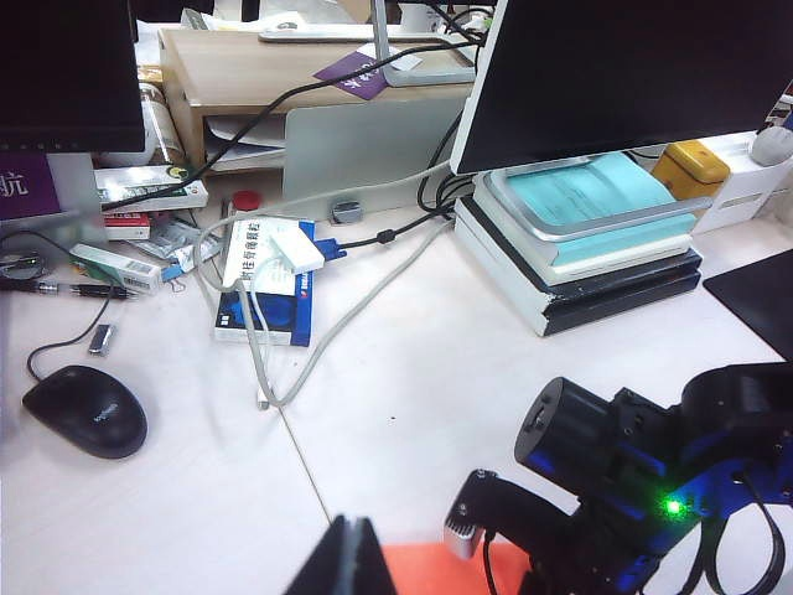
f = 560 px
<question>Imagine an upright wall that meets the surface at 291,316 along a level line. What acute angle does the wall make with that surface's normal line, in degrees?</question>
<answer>3</answer>
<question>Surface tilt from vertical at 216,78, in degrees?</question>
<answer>90</answer>
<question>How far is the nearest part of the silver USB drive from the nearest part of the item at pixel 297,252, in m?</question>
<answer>0.185</answer>
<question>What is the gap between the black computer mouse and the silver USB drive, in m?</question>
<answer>0.036</answer>
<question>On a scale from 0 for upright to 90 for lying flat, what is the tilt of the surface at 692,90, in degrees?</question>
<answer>1</answer>
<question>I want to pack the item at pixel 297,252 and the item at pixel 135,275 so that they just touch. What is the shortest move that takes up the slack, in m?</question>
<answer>0.125</answer>
